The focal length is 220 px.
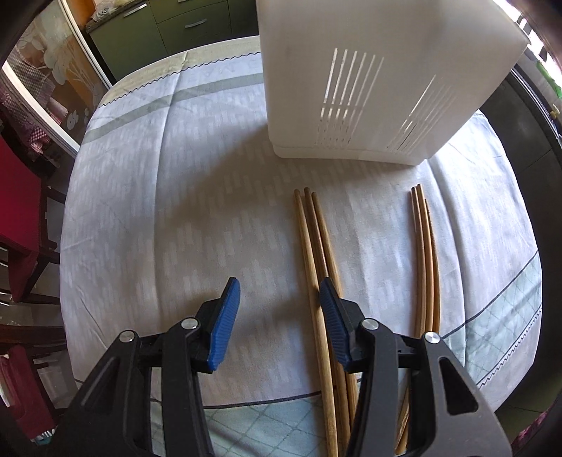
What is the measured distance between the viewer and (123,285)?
133 millimetres

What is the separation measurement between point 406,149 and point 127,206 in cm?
22.8

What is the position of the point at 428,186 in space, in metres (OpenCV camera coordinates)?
(0.130, -0.038, 0.153)

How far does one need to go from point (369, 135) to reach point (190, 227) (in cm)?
13.8

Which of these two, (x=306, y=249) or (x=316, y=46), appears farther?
(x=306, y=249)

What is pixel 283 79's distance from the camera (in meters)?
0.085

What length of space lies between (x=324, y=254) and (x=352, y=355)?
0.252 ft

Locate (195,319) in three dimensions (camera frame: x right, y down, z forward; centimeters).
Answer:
(-3.5, 3.7, 7.9)

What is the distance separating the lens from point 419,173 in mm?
156

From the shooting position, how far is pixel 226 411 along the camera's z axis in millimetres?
108

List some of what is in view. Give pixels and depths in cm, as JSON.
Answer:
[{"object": "white utensil holder", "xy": [379, 81], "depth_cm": 7.8}, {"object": "worktop", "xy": [147, 196], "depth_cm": 15.2}]

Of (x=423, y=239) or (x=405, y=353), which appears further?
(x=423, y=239)

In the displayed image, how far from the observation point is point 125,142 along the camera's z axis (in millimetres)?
169

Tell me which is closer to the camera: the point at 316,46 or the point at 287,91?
the point at 316,46

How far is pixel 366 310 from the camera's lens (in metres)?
0.129

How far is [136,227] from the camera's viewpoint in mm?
145

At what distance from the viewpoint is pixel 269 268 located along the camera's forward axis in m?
0.137

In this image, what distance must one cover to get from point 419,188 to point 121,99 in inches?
14.23
